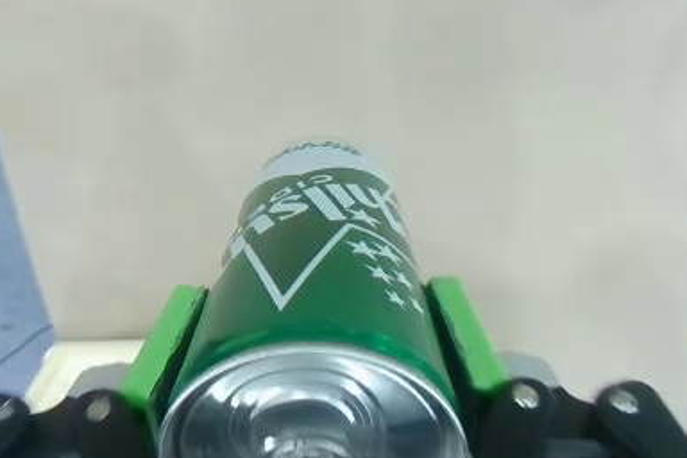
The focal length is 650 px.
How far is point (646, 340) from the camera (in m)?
0.497
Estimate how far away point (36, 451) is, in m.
0.092
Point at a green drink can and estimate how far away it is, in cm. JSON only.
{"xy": [312, 430], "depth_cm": 9.9}
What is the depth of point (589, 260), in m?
0.479
